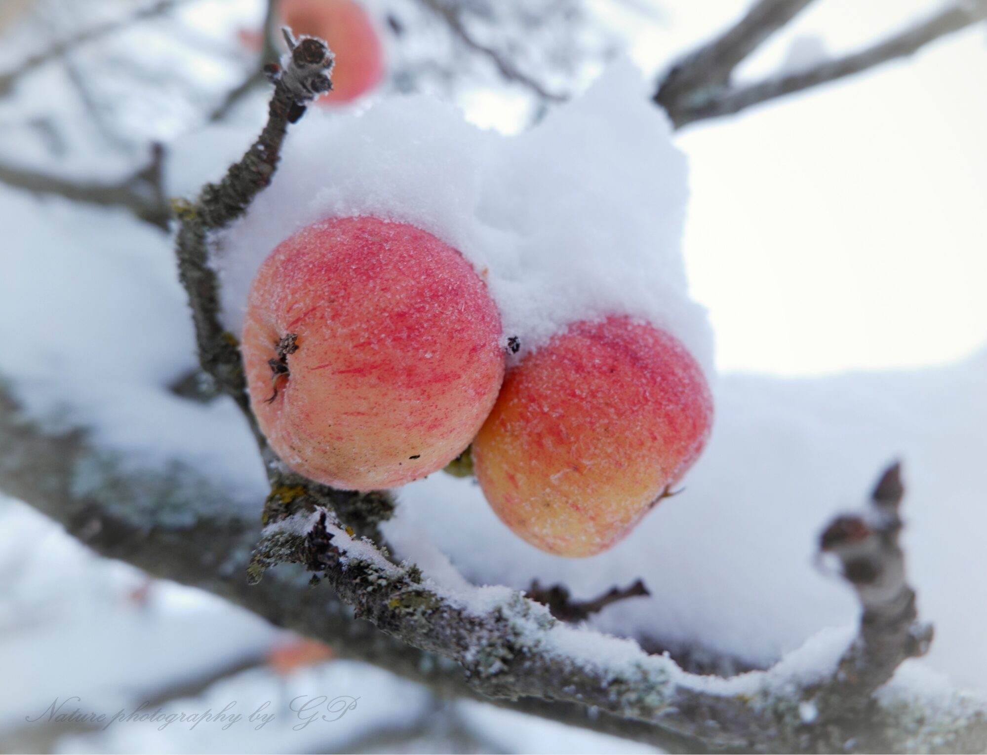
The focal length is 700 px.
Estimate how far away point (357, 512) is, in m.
0.185
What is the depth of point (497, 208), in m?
0.202
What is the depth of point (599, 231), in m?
0.193
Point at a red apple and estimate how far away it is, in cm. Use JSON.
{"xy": [369, 351], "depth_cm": 14.7}
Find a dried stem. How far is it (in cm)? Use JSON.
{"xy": [578, 607], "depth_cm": 19.8}
